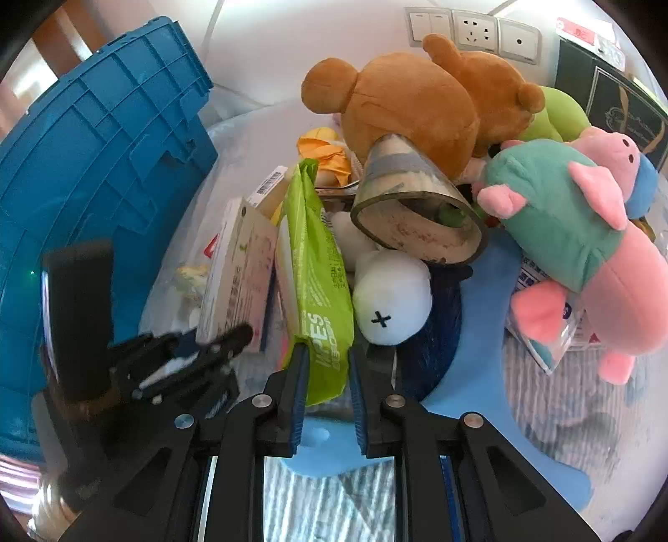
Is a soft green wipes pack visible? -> Yes.
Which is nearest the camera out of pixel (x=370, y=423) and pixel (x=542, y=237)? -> Pixel (x=370, y=423).
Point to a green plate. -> Can't see any green plate.
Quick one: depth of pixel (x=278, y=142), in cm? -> About 36.0 centimeters.
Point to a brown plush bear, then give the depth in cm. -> (x=401, y=109), 12.7 centimeters
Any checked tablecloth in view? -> No.
